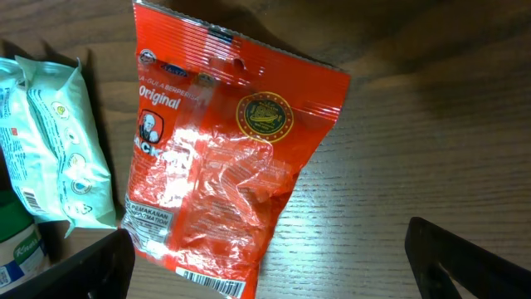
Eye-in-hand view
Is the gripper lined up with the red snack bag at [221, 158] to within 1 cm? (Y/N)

N

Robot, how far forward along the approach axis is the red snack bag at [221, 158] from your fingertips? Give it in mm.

53 mm

